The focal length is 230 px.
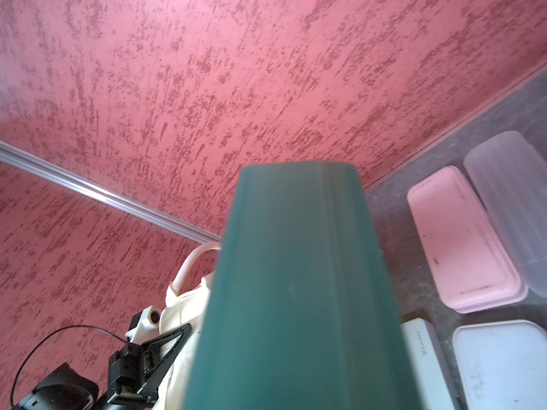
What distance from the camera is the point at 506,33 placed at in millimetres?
309

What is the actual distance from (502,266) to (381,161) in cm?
31.3

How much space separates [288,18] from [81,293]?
2.562 feet

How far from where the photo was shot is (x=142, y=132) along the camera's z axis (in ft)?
1.861

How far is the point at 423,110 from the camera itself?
1.355 ft

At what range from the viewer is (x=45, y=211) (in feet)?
2.273

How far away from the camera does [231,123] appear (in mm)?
504

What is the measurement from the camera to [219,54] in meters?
0.402

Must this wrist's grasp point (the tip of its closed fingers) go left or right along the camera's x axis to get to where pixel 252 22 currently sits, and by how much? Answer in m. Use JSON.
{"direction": "left", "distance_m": 0.039}

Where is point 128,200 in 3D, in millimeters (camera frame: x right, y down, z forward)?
(-471, -16, 793)

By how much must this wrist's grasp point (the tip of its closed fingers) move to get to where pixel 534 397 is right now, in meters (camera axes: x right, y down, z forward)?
(0.229, 0.115, 0.098)

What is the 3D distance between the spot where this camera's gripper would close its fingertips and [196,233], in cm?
82.6

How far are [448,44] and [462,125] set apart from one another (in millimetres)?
138

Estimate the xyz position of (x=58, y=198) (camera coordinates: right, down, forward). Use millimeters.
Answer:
(-622, -19, 720)

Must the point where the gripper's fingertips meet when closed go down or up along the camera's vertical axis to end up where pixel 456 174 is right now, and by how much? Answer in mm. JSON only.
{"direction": "up", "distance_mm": 94}

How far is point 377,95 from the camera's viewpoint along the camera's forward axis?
40.7 centimetres

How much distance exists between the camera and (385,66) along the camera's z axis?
1.214 ft

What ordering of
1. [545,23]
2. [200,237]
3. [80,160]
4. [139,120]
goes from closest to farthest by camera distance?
[545,23], [139,120], [80,160], [200,237]

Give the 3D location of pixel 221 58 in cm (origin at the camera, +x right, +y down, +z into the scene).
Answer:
(-9.0, -23.9, 40.7)

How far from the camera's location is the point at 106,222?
756mm

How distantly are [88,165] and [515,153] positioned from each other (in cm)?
95.4

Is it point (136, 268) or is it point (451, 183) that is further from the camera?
point (136, 268)

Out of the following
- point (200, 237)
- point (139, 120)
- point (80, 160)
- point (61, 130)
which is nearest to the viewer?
point (139, 120)

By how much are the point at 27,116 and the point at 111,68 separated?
0.312 metres

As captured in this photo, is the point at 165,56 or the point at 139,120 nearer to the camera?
the point at 165,56

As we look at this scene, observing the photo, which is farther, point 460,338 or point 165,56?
point 165,56

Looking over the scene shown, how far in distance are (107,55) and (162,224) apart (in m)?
0.512
